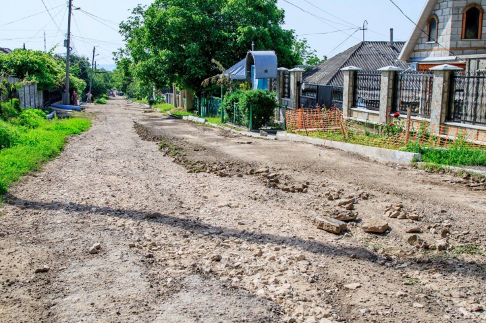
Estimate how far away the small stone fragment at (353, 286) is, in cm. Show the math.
Endpoints: (344, 287), (361, 284)
True size ~ 16.5 cm
Apparent size = sqrt((361 - 344)**2 + (287 - 284)**2) = 17 px
Focal length ~ 460 px
Depth = focal length * true size / apparent size = 460 * 16.5 / 17 = 446.5 cm
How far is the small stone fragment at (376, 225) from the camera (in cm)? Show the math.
Endpoints: (362, 225), (388, 227)
True size ~ 33.6 cm
Apparent size = sqrt((388 - 362)**2 + (227 - 225)**2) = 26 px
Depth = focal length * true size / apparent size = 460 * 33.6 / 26 = 594.5 cm
